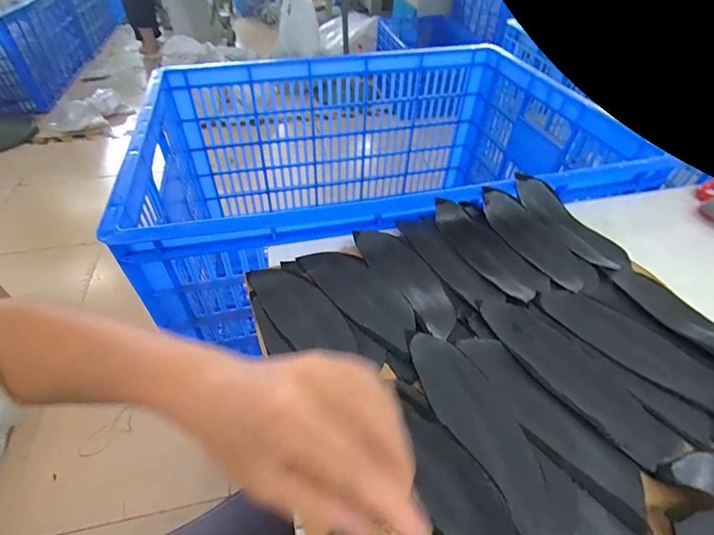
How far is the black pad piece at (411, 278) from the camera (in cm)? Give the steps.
Opposite edges: (353, 233), (448, 338)
Real size: about 12.8 cm
Apparent size = sqrt((448 - 353)^2 + (338 - 233)^2) = 142 px
Focal length: about 370 px
Depth = focal length * real size / apparent size = 370 * 12.8 / 142 = 33.4 cm
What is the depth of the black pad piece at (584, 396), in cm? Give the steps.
Opposite edges: (487, 301), (670, 459)
Real size: about 17.6 cm
Apparent size = sqrt((670 - 487)^2 + (459 - 301)^2) = 242 px
Depth = focal length * real size / apparent size = 370 * 17.6 / 242 = 26.9 cm
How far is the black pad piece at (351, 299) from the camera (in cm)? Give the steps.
Opposite edges: (300, 257), (408, 355)
Real size: about 13.0 cm
Apparent size = sqrt((408 - 300)^2 + (355 - 257)^2) = 146 px
Depth = focal length * real size / apparent size = 370 * 13.0 / 146 = 32.9 cm
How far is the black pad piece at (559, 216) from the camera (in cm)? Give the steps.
Opposite edges: (517, 175), (625, 268)
Real size: about 14.8 cm
Apparent size = sqrt((625 - 517)^2 + (268 - 175)^2) = 143 px
Depth = focal length * real size / apparent size = 370 * 14.8 / 143 = 38.3 cm
